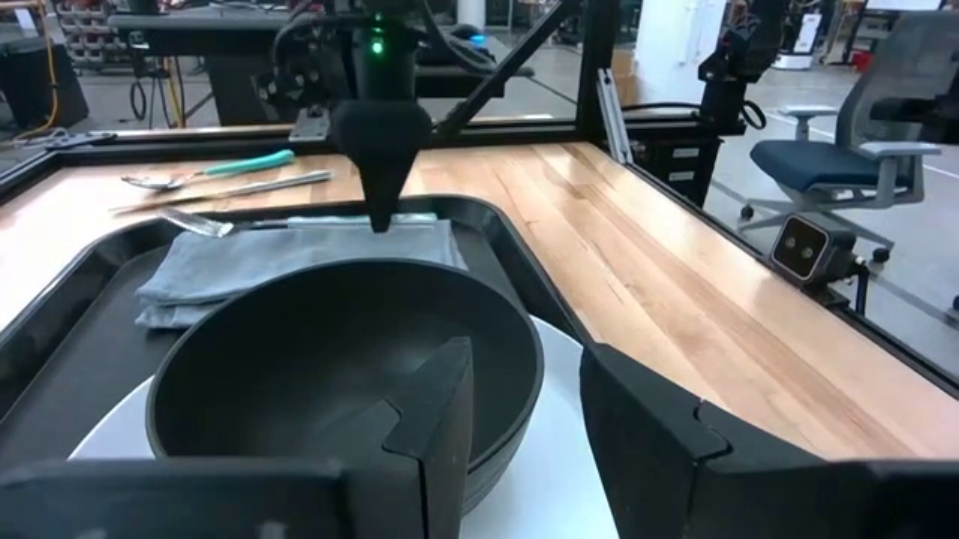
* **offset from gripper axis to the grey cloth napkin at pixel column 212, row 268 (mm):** 228 left, then 72 down
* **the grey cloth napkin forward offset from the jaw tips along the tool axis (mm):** 265
